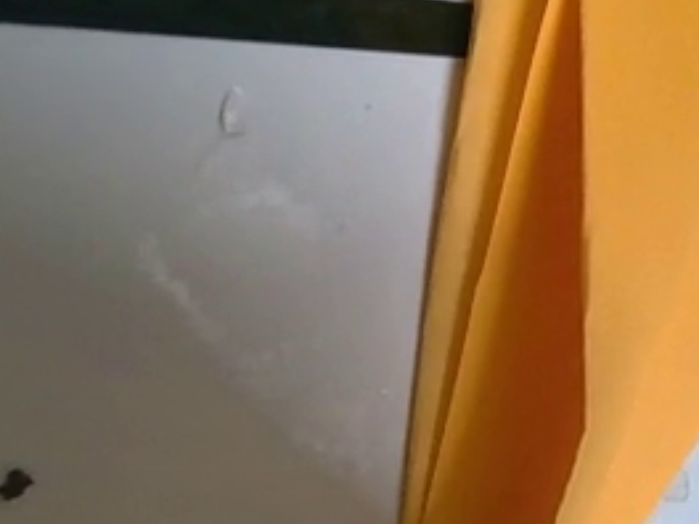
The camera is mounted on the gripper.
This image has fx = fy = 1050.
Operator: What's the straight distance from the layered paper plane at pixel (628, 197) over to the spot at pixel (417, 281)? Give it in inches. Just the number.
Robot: 0.9
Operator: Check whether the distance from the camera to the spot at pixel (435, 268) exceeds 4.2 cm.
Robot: yes
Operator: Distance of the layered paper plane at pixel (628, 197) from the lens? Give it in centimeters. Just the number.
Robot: 9.2
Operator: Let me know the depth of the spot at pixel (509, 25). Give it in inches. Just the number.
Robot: 3.1
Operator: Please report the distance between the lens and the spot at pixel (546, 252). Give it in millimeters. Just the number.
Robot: 87
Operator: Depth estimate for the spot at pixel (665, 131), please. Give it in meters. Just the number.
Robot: 0.094
